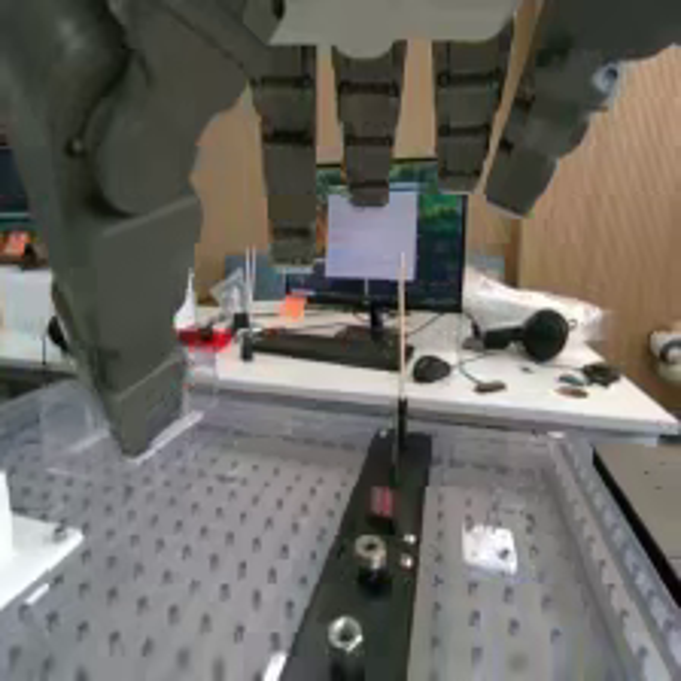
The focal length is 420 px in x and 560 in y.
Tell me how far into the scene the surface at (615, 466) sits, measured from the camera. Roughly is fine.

The surface at (615, 466) sits about 18 inches away.

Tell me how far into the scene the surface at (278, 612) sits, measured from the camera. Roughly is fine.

The surface at (278, 612) sits about 11 inches away.

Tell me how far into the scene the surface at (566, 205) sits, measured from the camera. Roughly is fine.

The surface at (566, 205) sits about 96 inches away.

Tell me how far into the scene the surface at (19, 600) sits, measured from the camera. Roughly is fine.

The surface at (19, 600) sits about 11 inches away.

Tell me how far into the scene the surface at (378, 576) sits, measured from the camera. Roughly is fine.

The surface at (378, 576) sits about 11 inches away.

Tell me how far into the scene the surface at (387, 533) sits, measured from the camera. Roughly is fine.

The surface at (387, 533) sits about 13 inches away.

